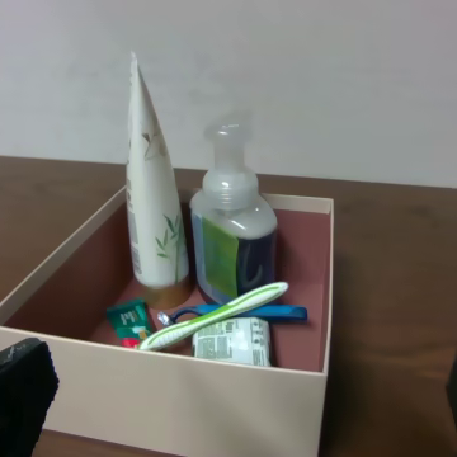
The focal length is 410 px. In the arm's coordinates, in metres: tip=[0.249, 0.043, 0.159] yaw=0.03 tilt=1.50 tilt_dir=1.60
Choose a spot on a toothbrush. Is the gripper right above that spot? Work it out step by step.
Toothbrush: at (264, 293)
Going straight down, the gripper lands: below the picture
Offset right in the picture ≈ 0.007 m
Offset up in the picture ≈ 0.179 m
Picture right, in the arm's axes = (cos(yaw), sin(yaw)) = (cos(0.03), sin(0.03)) = (1.000, 0.030)
Picture up, in the arm's axes = (-sin(yaw), cos(yaw)) = (-0.030, 1.000)
Move = offset right · picture right + offset up · picture up = 0.007 · (1.000, 0.030) + 0.179 · (-0.030, 1.000) = (0.002, 0.179) m
New position = tip + move = (0.249, 0.043) + (0.002, 0.179) = (0.251, 0.222) m
Length of the move = √(0.002² + 0.179²) = 0.179 m
Lined up (within 0.02 m)? 0.179 ≥ 0.02, so no
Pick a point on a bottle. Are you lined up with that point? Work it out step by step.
Bottle: at (232, 213)
Going straight down, the gripper lands: below the picture
Offset right in the picture ≈ -0.013 m
Offset up in the picture ≈ 0.197 m
Picture right, in the arm's axes = (cos(yaw), sin(yaw)) = (cos(0.03), sin(0.03)) = (1.000, 0.030)
Picture up, in the arm's axes = (-sin(yaw), cos(yaw)) = (-0.030, 1.000)
Move = offset right · picture right + offset up · picture up = -0.013 · (1.000, 0.030) + 0.197 · (-0.030, 1.000) = (-0.019, 0.197) m
New position = tip + move = (0.249, 0.043) + (-0.019, 0.197) = (0.230, 0.240) m
Length of the move = √((-0.019)² + 0.197²) = 0.198 m
Lined up (within 0.02 m)? 0.198 ≥ 0.02, so no
